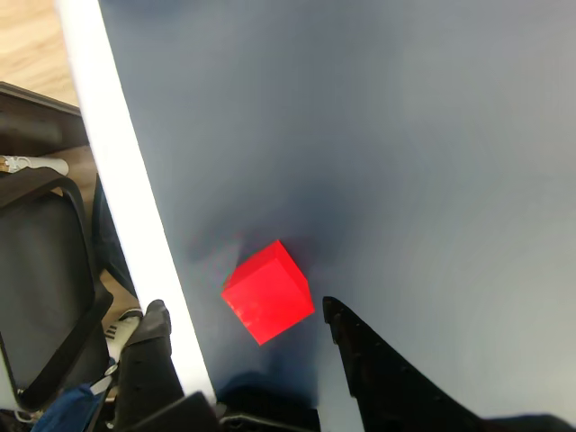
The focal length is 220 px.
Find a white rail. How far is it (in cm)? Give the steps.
Location: (125, 180)
Edges: (110, 209), (153, 196)
Size in the image = √((153 − 110)² + (209 − 196)²) = 45 px
Physical size ≈ 3.1 cm
Distance from the camera = focal length × physical size / size in the image = 220 × 3.1 / 45 = 15.2 cm
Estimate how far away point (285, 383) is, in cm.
17.7
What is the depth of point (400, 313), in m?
0.163
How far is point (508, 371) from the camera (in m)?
0.176
